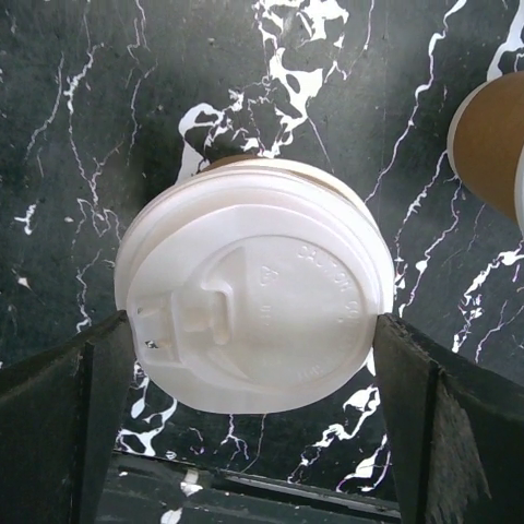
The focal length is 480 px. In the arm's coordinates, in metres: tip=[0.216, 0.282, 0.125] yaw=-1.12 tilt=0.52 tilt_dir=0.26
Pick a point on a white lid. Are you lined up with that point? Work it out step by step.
White lid: at (252, 278)
Going straight down, the gripper lands at: (253, 322)
Error right in the image ≈ 0.000 m
Error up in the image ≈ 0.017 m
Image right, in the arm's axes = (cos(yaw), sin(yaw)) = (cos(-1.12), sin(-1.12)) = (0.436, -0.900)
Image up, in the arm's axes = (-sin(yaw), cos(yaw)) = (0.900, 0.436)
Move = error right · image right + error up · image up = 0.000 · (0.436, -0.900) + 0.017 · (0.900, 0.436) = (0.015, 0.007) m
New position = tip + move = (0.216, 0.282) + (0.015, 0.007) = (0.231, 0.289) m
Length of the move = √(0.015² + 0.007²) = 0.017 m
Lined up (within 0.02 m)? 0.017 < 0.02, so yes
